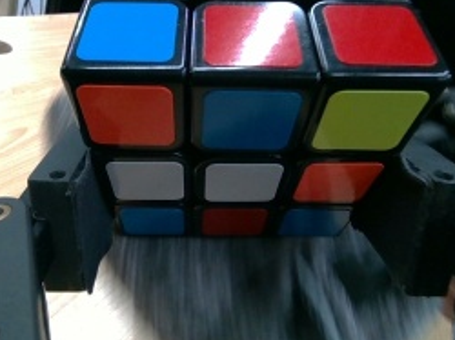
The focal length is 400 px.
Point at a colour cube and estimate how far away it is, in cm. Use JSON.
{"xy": [255, 71], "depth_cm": 6.3}
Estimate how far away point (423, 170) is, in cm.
7.5
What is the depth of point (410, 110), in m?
0.07
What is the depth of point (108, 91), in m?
0.07
